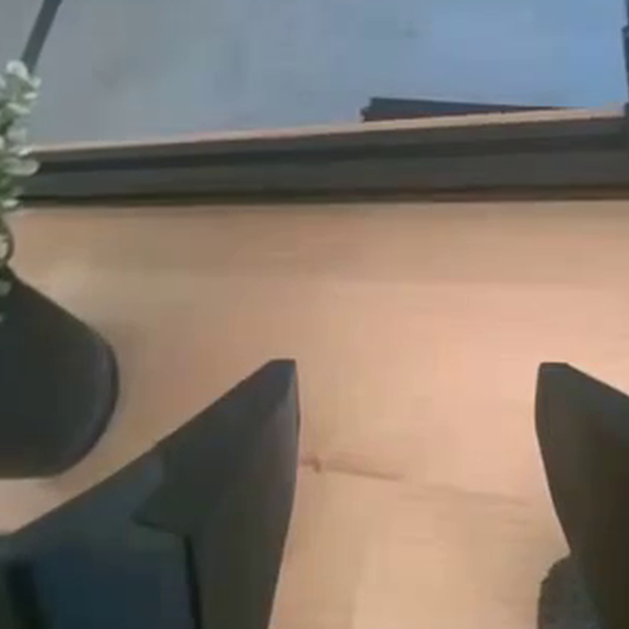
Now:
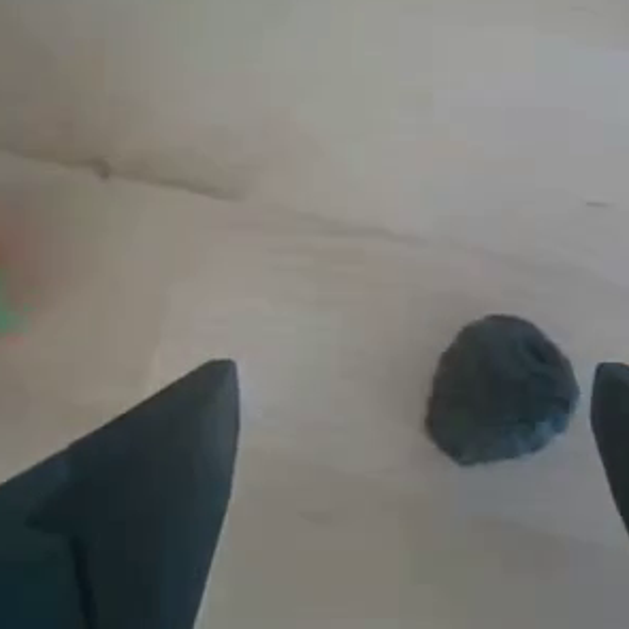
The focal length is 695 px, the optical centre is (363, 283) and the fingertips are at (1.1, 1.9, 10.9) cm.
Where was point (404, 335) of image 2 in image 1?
[515, 570]
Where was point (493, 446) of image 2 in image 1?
out of view
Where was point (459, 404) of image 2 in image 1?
[554, 619]
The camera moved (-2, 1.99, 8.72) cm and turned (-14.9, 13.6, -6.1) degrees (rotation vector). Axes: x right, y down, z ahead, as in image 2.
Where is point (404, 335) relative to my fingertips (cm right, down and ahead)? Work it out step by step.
Same point in image 1: (515, 570)
Lens distortion: small
Corrected for the turn = (515, 570) rotated by (14.9, -13.6, 6.1) degrees = (323, 376)
Disparity in x = 323 − 404 = -81 px
Pixels from centre = 323 − 363 = -40 px
Depth = (focal length × move right − pixels from centre × move ahead) ÷ disparity = (695 × (-2) − (-40) × 8.72) ÷ (-81) = (-1390 − (-348.8)) ÷ (-81) = -1041.2 ÷ (-81) = 12.9 cm
Right of the camera = (x − centre x) × depth ÷ focal length = (404 − 363) × 12.9 ÷ 695 = 0.8 cm
Down from the camera = (y − centre y) × depth ÷ focal length = (335 − 283) × 12.9 ÷ 695 = 1.0 cm
Offset = (right, down, depth) − fingertips = (0.8, 1.0, 12.9) − (1.1, 1.9, 10.9) = (-0.3, -0.9, 2.0) cm
If I closed now, would that point be between the fingertips? no
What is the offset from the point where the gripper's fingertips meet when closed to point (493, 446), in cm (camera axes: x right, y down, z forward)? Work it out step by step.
Same point in image 1: out of view, so can't triangulate
Depth by eye ≈ 11.9 cm
Right of the camera = (x − centre x) × depth ÷ focal length = (493 − 363) × 11.9 ÷ 695 = 2.2 cm
Down from the camera = (y − centre y) × depth ÷ focal length = (446 − 283) × 11.9 ÷ 695 = 2.8 cm
Offset = (right, down, depth) − fingertips = (2.2, 2.8, 11.9) − (1.1, 1.9, 10.9) = (1.1, 0.9, 1.0) cm
If I closed now, would that point be between the fingertips? maybe
